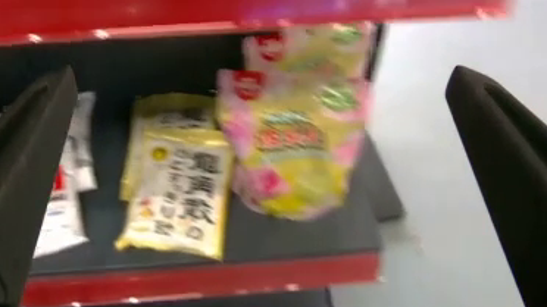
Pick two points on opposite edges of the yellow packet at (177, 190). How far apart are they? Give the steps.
True size ≈ 11.7 cm
Edges: (140, 186), (227, 196)
Size in the image = √((227 - 140)² + (196 - 186)²) = 88 px
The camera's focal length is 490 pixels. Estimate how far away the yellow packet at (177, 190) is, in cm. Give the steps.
Distance from the camera = focal length × true size / size in the image = 490 × 11.7 / 88 = 65.1 cm
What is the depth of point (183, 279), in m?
0.616
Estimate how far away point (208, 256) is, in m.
0.610
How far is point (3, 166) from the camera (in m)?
0.091
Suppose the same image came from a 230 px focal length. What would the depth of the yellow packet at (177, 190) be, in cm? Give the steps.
Distance from the camera = focal length × true size / size in the image = 230 × 11.7 / 88 = 30.6 cm
